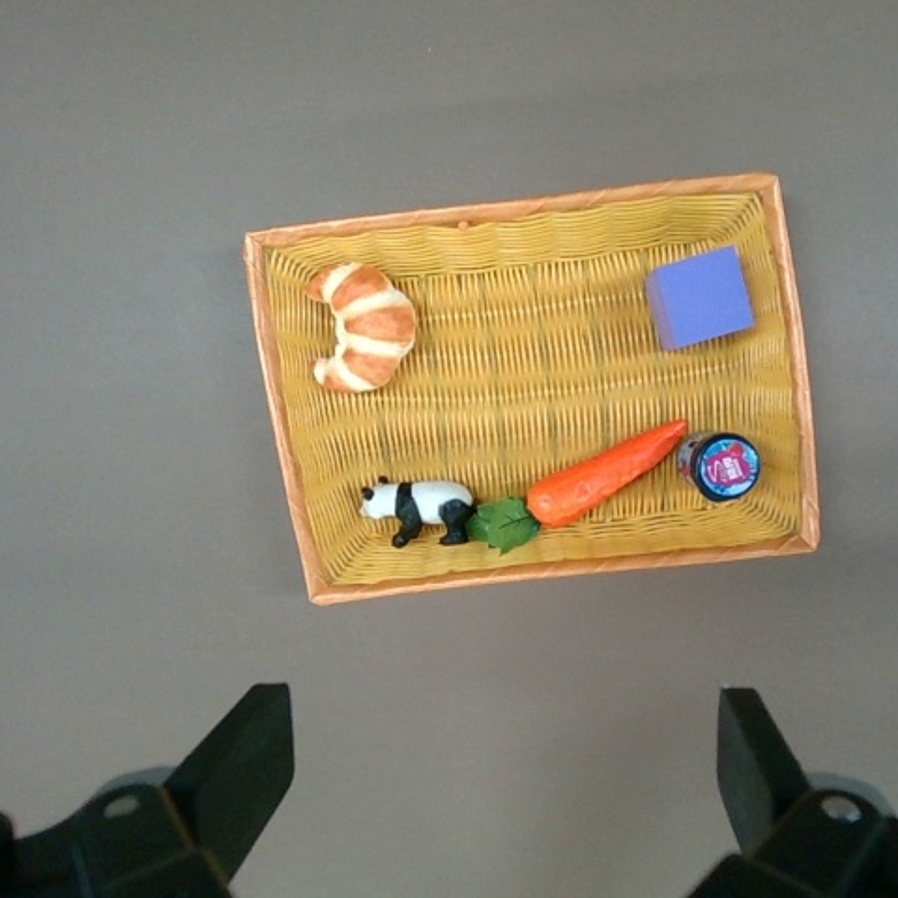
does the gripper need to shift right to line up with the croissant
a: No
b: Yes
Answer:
a
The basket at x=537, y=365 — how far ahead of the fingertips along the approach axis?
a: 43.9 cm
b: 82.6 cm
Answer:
a
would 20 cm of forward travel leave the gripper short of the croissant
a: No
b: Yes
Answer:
b
